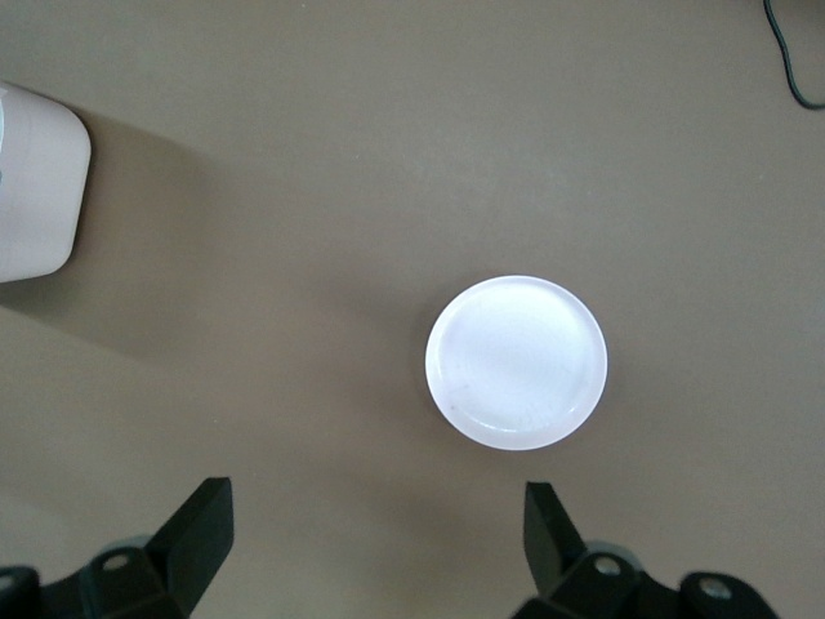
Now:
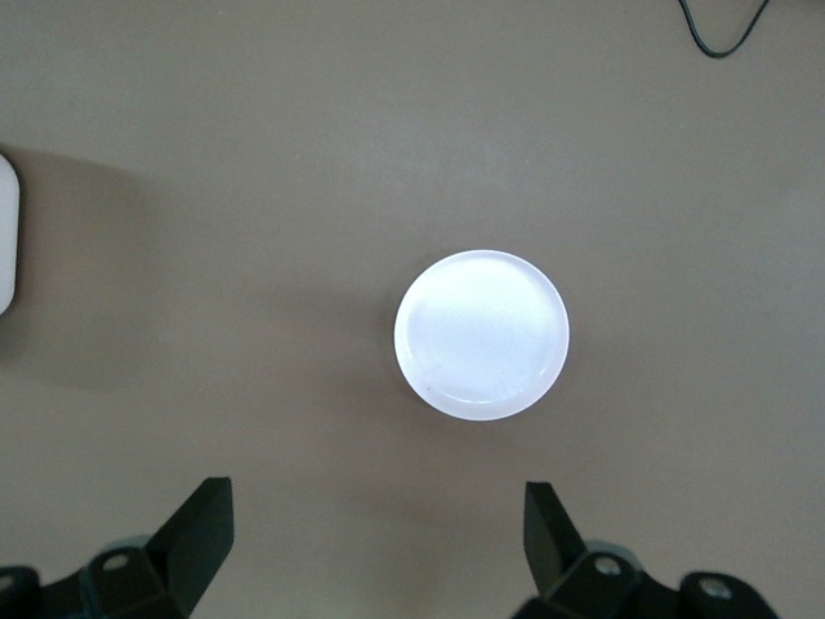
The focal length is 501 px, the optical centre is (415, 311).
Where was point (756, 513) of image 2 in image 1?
[780, 597]
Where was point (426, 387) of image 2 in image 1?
[450, 406]
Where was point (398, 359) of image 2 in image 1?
[427, 374]
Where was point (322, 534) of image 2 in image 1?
[325, 533]
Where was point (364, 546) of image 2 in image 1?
[364, 552]
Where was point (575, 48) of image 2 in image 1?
[658, 82]
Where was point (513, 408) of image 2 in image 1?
[536, 441]
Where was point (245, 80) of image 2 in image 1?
[317, 74]
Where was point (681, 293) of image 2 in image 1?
[732, 351]
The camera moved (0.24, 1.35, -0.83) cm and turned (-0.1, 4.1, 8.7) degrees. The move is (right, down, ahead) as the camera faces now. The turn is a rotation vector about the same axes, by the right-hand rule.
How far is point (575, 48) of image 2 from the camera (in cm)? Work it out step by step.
Match in image 1: (658, 82)
Lens distortion: small
Without the rotation = (658, 82) rotated by (0.1, -4.1, -8.7) degrees = (580, 57)
Shift in y = 57 - 48 = 9 px, too small to triangulate
Estimated depth ≈ 49.9 cm
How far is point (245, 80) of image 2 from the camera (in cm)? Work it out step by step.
Match in image 1: (317, 74)
Lens distortion: small
Without the rotation = (317, 74) rotated by (0.1, -4.1, -8.7) degrees = (243, 89)
Shift in y = 89 - 80 = 9 px, too small to triangulate
Estimated depth ≈ 51.7 cm
